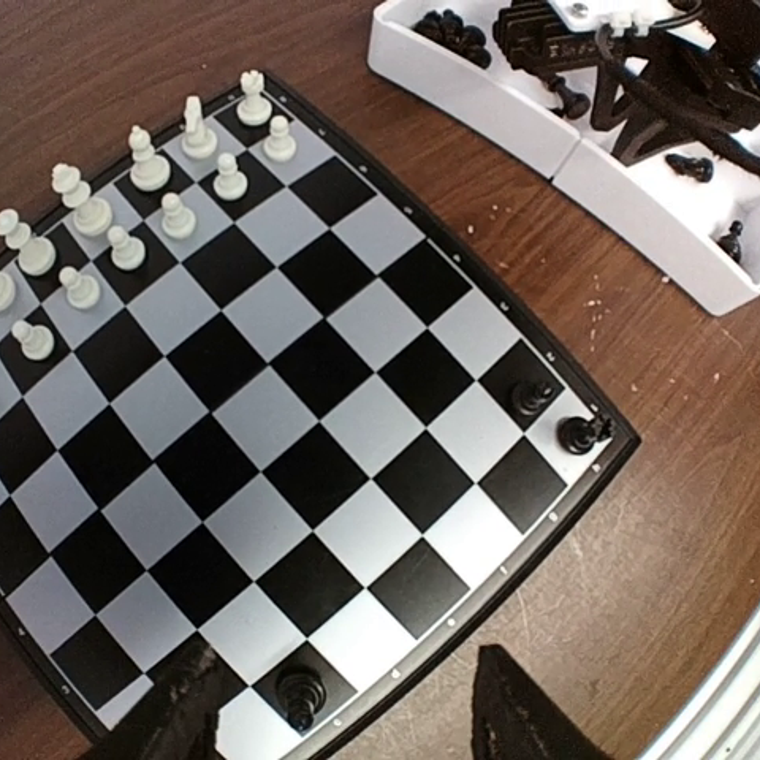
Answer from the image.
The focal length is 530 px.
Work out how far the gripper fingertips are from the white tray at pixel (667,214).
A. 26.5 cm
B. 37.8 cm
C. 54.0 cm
A
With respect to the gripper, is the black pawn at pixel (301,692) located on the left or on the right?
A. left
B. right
A
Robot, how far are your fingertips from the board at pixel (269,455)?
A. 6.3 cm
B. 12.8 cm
B
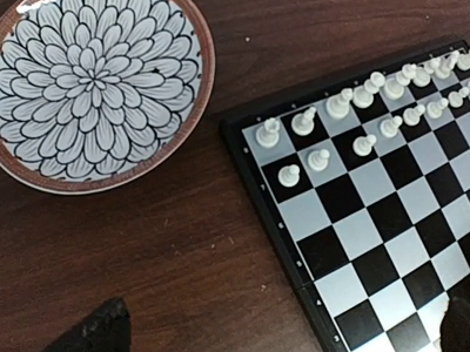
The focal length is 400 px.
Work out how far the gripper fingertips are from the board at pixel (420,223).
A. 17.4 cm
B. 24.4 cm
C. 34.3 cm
B
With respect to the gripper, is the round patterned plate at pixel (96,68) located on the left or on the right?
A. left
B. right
A
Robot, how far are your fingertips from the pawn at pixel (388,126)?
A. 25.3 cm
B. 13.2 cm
A
